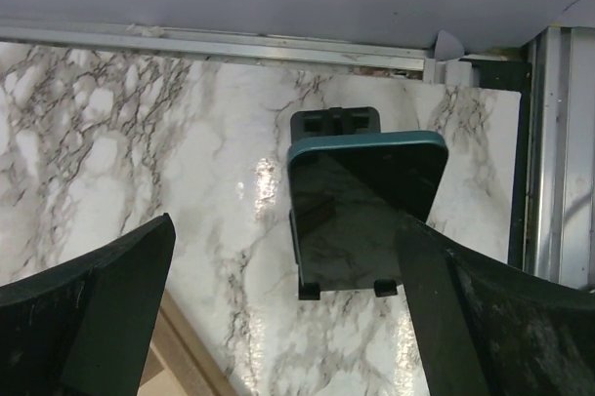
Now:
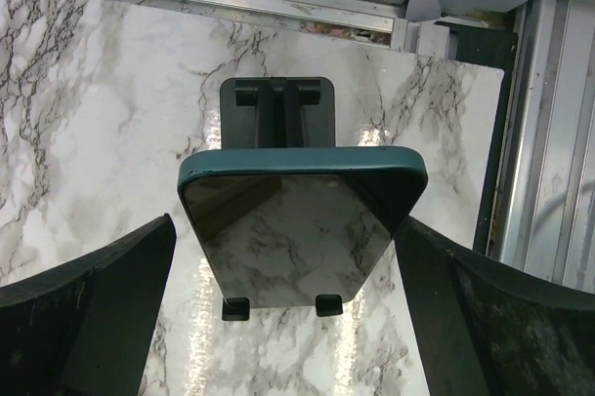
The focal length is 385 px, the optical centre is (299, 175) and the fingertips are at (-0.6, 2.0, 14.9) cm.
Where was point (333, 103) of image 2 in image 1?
[379, 125]
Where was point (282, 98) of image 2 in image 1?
[340, 122]
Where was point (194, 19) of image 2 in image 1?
[269, 70]
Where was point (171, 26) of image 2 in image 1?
[252, 77]
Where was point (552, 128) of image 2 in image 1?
[570, 138]
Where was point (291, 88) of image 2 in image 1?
[346, 115]
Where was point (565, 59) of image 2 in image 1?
[574, 80]
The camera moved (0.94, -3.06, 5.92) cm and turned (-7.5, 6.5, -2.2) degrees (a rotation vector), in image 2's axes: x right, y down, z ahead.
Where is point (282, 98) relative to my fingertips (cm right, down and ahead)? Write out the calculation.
In image 1: (340, 122)
Lens distortion: small
With the camera's turn undone = (340, 122) rotated by (7.5, -6.5, 2.2) degrees = (300, 71)
Disparity in y = 71 − 98 = -27 px
Pixels from centre = 71 − 175 = -104 px
Depth = (focal length × move down − pixels from centre × move ahead) / disparity = (385 × (-3.06) − (-104) × 5.92) / (-27) = (-1178.1 − (-615.68)) / (-27) = -562.42 / (-27) = 20.8 cm
Right of the camera = (x − centre x) × depth / focal length = (282 − 299) × 20.8 / 385 = -0.9 cm
Down from the camera = (y − centre y) × depth / focal length = (98 − 175) × 20.8 / 385 = -4.2 cm
From the fingertips = (right, down, depth) − fingertips = (-0.9, -4.2, 20.8) − (-0.6, 2.0, 14.9) = (-0.3, -6.2, 5.9) cm
Between the fingers? no
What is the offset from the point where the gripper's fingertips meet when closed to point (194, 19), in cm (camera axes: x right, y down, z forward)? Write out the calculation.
In image 1: (269, 70)
Lens distortion: small
With the camera's turn undone = (269, 70) rotated by (7.5, -6.5, 2.2) degrees = (227, 9)
Disparity in x = 227 − 194 = 33 px
Pixels from centre = 227 − 299 = -72 px
Depth = (focal length × move right − pixels from centre × move ahead) / disparity = (385 × 0.94 − (-72) × 5.92) / 33 = (361.9 − (-426.24)) / 33 = 788.14 / 33 = 23.9 cm
Right of the camera = (x − centre x) × depth / focal length = (194 − 299) × 23.9 / 385 = -6.5 cm
Down from the camera = (y − centre y) × depth / focal length = (19 − 175) × 23.9 / 385 = -9.7 cm
From the fingertips = (right, down, depth) − fingertips = (-6.5, -9.7, 23.9) − (-0.6, 2.0, 14.9) = (-5.9, -11.7, 9.0) cm
Between the fingers? no
